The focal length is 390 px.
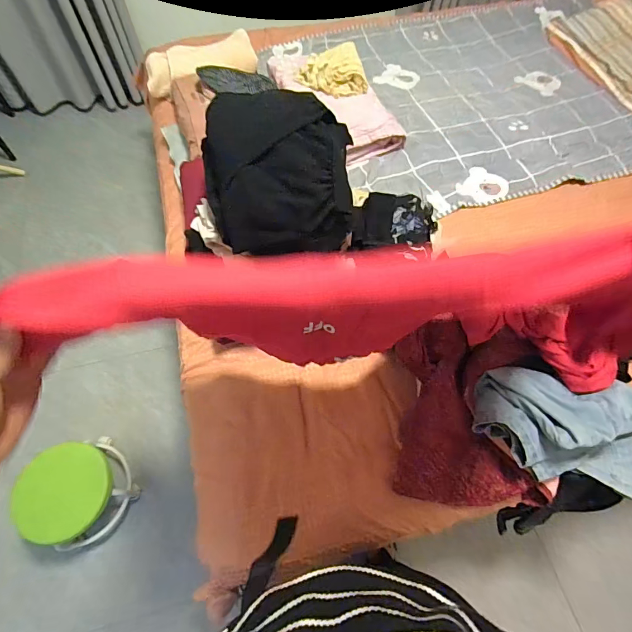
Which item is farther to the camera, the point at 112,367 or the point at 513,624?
the point at 112,367

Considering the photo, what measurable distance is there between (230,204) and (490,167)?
0.94m

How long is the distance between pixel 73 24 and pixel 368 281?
6.595 feet

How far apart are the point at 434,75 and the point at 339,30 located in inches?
16.88

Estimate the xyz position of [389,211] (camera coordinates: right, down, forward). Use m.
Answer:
(0.159, -0.224, 0.833)

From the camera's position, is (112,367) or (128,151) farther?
(128,151)

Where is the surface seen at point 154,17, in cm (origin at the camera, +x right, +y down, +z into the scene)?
(-76.6, -142.2, 184.1)

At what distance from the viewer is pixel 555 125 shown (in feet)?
4.53

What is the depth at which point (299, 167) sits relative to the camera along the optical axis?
2.262 feet

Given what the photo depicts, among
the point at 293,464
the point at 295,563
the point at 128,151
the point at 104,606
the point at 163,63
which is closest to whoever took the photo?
the point at 295,563

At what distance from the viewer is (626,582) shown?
3.853 feet

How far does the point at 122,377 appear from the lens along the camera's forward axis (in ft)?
4.57

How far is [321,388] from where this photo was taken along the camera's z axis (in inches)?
34.51

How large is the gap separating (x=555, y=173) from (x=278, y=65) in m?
0.95

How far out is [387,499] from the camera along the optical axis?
2.455 ft

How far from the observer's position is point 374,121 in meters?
1.18

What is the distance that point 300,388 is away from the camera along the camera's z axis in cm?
87.4

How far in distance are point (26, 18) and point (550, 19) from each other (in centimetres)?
235.6

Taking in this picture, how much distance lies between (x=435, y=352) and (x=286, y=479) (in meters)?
0.41

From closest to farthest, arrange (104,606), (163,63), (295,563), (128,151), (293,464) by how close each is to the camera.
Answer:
(295,563)
(293,464)
(104,606)
(163,63)
(128,151)

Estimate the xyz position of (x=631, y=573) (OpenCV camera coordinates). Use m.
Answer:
(0.964, 0.786, 1.184)

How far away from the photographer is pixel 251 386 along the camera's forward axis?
0.87 meters

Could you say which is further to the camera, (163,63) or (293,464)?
(163,63)
